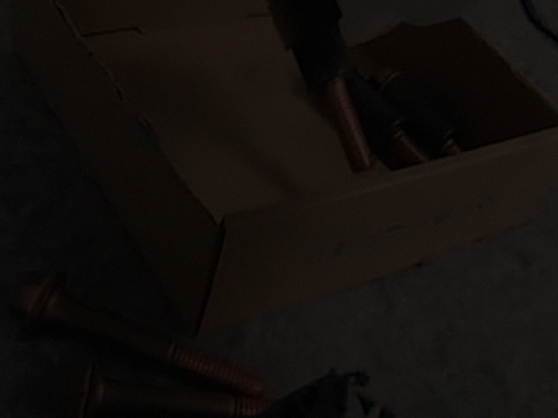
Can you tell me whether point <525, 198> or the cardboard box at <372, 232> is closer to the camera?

the cardboard box at <372, 232>

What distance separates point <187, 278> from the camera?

25.4 centimeters

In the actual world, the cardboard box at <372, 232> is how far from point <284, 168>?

6.1 centimeters

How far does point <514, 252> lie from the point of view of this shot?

32.2 centimeters

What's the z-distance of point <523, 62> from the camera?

42.5 centimeters

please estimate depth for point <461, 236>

31.3 centimeters

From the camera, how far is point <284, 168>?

32.4 centimeters

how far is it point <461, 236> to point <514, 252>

2.6 centimeters

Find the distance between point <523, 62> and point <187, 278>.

24.8 centimeters

